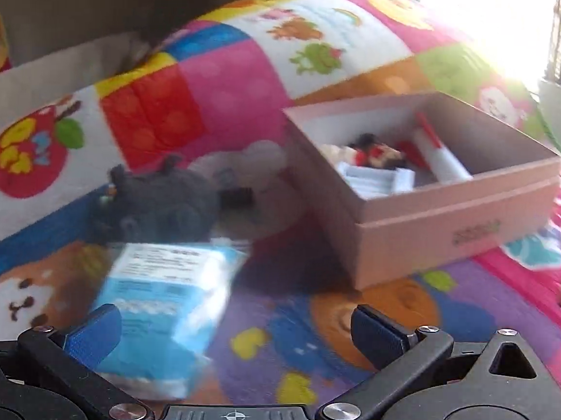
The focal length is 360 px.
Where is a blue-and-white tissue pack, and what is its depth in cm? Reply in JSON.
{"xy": [161, 302], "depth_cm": 19.1}
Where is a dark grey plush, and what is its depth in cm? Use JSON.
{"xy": [161, 200], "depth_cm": 26.4}
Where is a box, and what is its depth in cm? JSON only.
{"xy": [452, 234], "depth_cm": 21.7}
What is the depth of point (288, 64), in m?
0.408
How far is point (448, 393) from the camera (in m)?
0.060
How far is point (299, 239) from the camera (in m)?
0.292
